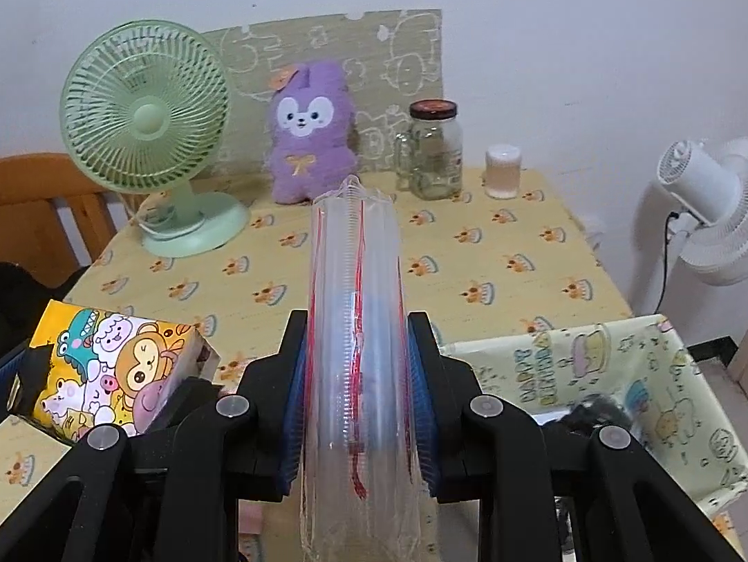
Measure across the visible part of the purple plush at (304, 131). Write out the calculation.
Actual size ≈ 12.1 cm
Edges: (271, 134), (349, 129)
Apparent size = √((349 − 271)² + (134 − 129)²) = 78 px
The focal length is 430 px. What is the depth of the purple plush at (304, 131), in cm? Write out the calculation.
Distance = focal length × actual size ÷ apparent size = 430 × 12.1 ÷ 78 = 66.7 cm
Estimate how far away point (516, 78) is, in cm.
66.6
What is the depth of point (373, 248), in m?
0.112
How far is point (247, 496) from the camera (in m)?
0.066
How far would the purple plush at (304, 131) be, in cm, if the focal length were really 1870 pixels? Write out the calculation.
Distance = focal length × actual size ÷ apparent size = 1870 × 12.1 ÷ 78 = 290.1 cm
